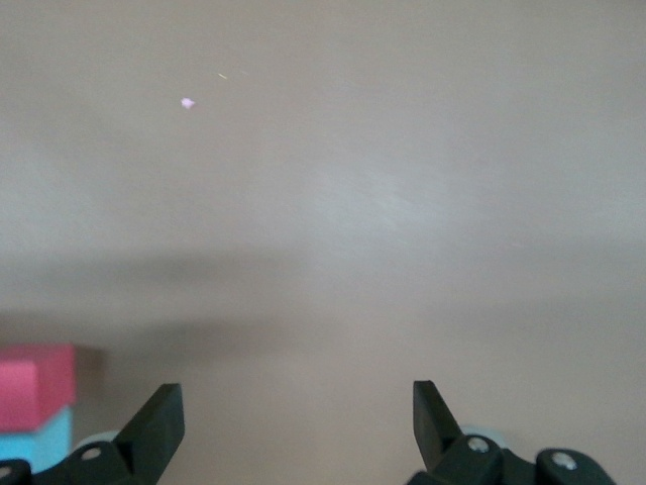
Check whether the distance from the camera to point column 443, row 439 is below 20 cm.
Yes.
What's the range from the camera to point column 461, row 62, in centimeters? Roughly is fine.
About 43 cm.
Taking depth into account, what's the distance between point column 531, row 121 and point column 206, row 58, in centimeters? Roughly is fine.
About 37 cm.
